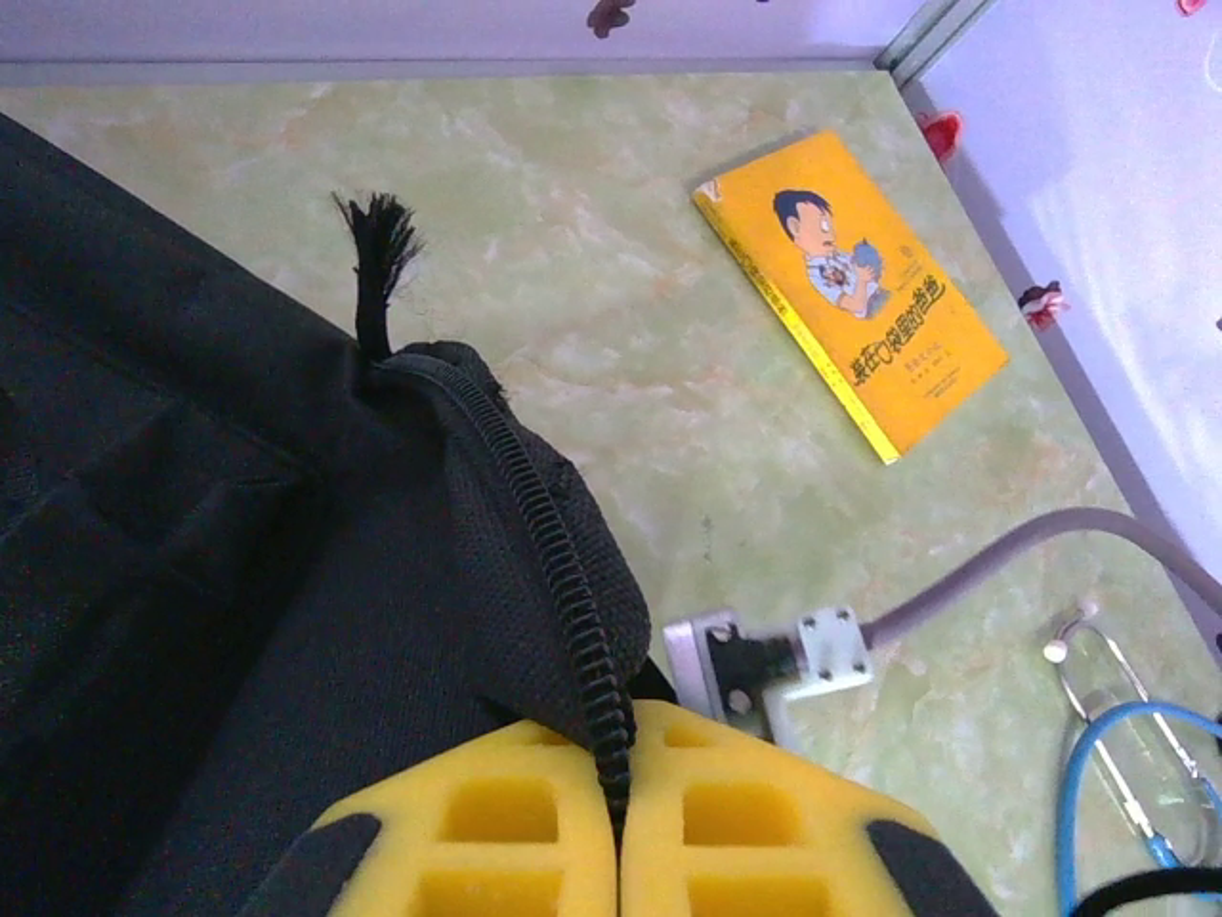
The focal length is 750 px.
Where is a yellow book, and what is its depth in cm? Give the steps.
Location: (875, 314)
Edge pixels: (762, 157), (947, 411)
Size in the image = sqrt((947 - 762)^2 + (411 - 157)^2) = 314 px
Physical size ≈ 20.8 cm
Distance from the camera = focal length * physical size / size in the image = 750 * 20.8 / 314 = 49.7 cm
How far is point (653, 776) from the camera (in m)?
0.07
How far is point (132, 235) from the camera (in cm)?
25.4
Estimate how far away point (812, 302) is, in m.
0.47
